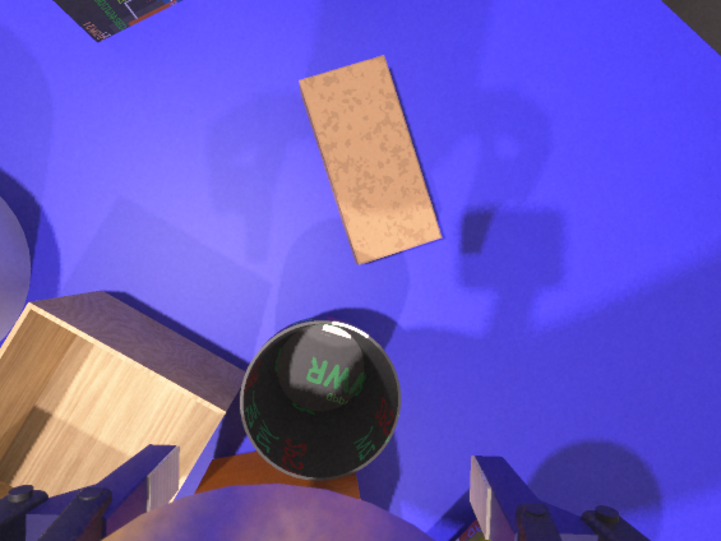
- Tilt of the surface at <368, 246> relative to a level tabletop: 0°
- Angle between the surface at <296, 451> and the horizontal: 84°
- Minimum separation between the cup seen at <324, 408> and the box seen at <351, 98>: 24 millimeters
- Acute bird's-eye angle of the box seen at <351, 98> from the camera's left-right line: 72°
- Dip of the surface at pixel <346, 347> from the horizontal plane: 0°
